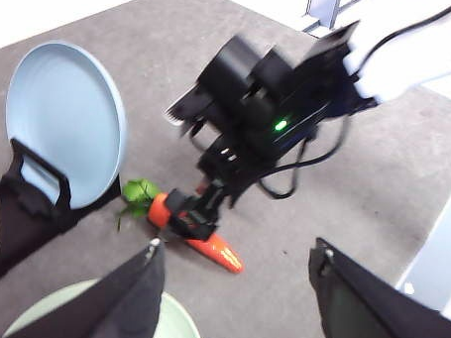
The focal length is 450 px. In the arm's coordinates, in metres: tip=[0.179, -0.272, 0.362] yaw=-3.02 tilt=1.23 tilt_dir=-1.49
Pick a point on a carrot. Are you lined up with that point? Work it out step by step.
Carrot: at (219, 251)
Going straight down, the gripper lands: below the picture
Gap right in the picture ≈ 0.010 m
Gap up in the picture ≈ 0.257 m
Picture right, in the arm's axes = (cos(yaw), sin(yaw)) = (cos(-3.02), sin(-3.02)) = (-0.993, -0.121)
Picture up, in the arm's axes = (-sin(yaw), cos(yaw)) = (0.121, -0.993)
Move = gap right * picture right + gap up * picture up = 0.010 * (-0.993, -0.121) + 0.257 * (0.121, -0.993) = (0.021, -0.256) m
Target = tip + move = (0.179, -0.272) + (0.021, -0.256) = (0.200, -0.528) m
Length of the move = sqrt(0.021^2 + (-0.256)^2) = 0.257 m
Lined up (within 0.02 m)? 0.257 >= 0.02, so no
